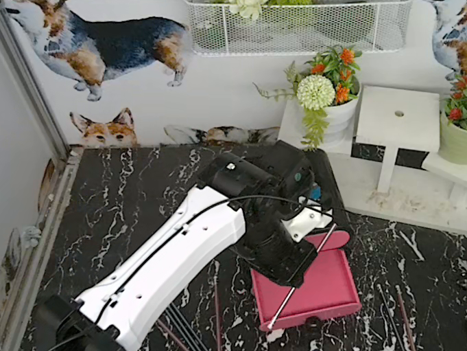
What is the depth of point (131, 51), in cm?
107.9
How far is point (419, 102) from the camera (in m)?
0.991
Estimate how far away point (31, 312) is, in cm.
97.1
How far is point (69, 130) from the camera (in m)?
1.228
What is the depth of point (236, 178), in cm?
56.0
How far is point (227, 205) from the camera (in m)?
0.538
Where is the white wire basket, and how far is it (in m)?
(359, 1), 0.955 m
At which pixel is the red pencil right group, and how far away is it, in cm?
(411, 345), 91.7 cm
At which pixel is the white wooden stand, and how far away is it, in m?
(411, 180), 1.141 m
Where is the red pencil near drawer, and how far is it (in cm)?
(217, 302), 97.5 cm
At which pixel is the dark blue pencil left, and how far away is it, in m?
(200, 349), 0.914 m
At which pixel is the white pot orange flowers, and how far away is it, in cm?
(326, 91), 87.6 cm
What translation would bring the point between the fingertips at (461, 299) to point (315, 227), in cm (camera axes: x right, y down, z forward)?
-22.2, -11.2, -4.3
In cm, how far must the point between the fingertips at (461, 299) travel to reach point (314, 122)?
37.3
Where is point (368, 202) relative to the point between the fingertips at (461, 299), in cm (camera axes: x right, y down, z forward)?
-8.5, -13.6, 33.9
